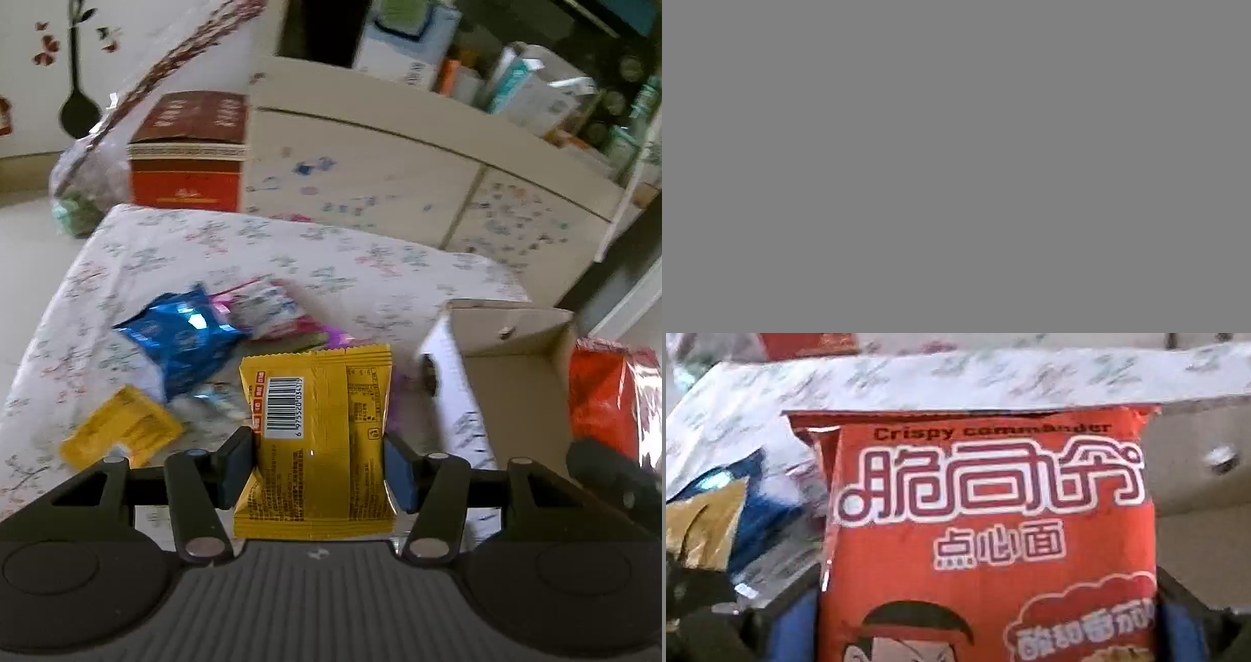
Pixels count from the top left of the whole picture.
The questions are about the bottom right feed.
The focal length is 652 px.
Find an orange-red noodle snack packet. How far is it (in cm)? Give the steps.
Pixel: (986, 588)
Opposite edges: (821, 589), (1156, 580)
Apparent size = sqrt((1156 - 821)^2 + (589 - 580)^2) = 335 px
Real size: about 6.2 cm
Depth = focal length * real size / apparent size = 652 * 6.2 / 335 = 12.1 cm
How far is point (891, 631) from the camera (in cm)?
11.0
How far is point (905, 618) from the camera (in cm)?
11.1
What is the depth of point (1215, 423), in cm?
33.7
